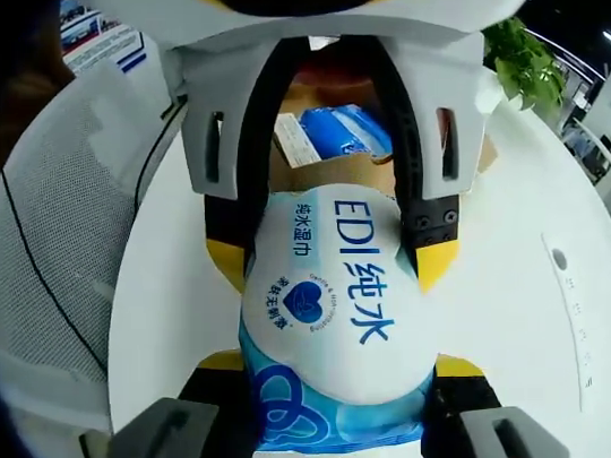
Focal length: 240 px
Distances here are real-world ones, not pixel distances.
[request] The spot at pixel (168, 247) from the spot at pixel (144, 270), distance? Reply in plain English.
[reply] I'd say 3.8 centimeters.
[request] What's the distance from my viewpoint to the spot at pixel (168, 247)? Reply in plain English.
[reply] Maybe 22.5 centimeters.
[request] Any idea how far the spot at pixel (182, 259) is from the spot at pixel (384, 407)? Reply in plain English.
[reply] Estimated: 21.9 centimeters.
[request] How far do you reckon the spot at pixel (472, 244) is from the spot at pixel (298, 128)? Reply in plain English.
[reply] ~22.9 centimeters
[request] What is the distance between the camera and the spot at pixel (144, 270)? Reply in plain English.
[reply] Approximately 21.0 centimeters.
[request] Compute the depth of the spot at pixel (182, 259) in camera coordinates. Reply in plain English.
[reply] The spot at pixel (182, 259) sits about 21.7 centimeters away.
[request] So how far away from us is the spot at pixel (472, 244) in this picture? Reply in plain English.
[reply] Looks like 22.1 centimeters.
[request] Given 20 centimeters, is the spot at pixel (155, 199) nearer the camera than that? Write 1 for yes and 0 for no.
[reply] 0
